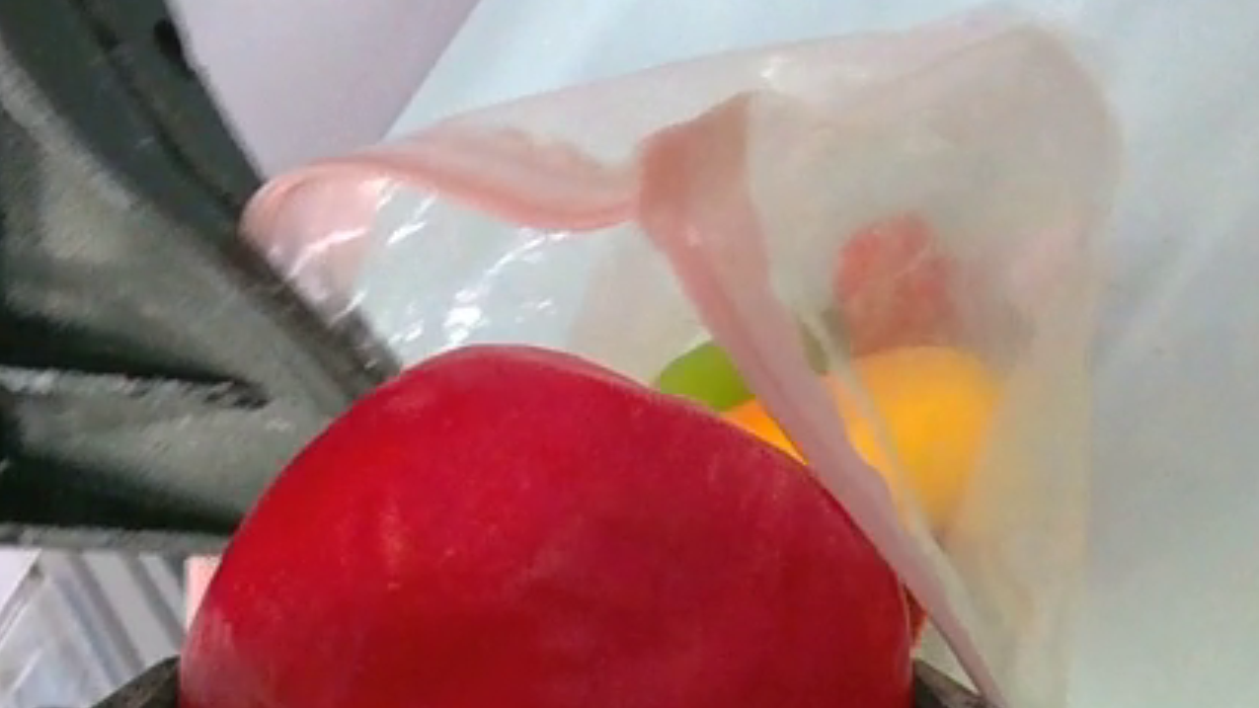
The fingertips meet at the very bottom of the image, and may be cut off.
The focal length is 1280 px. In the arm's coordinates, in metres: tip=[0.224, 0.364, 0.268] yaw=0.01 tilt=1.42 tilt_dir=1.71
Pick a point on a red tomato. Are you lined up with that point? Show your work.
Red tomato: at (543, 685)
Going straight down, the gripper lands at: (548, 687)
Offset right in the image ~ 0.025 m
Offset up in the image ~ -0.015 m
Image right, in the arm's axes = (cos(yaw), sin(yaw)) = (cos(0.01), sin(0.01)) = (1.000, 0.010)
Image up, in the arm's axes = (-sin(yaw), cos(yaw)) = (-0.010, 1.000)
Move = offset right * image right + offset up * image up = 0.025 * (1.000, 0.010) + (-0.015) * (-0.010, 1.000) = (0.025, -0.015) m
Target = tip + move = (0.224, 0.364) + (0.025, -0.015) = (0.249, 0.349) m
Distance to move = sqrt(0.025**2 + (-0.015)**2) = 0.029 m
Lined up (within 0.02 m)? 0.029 >= 0.02, so no
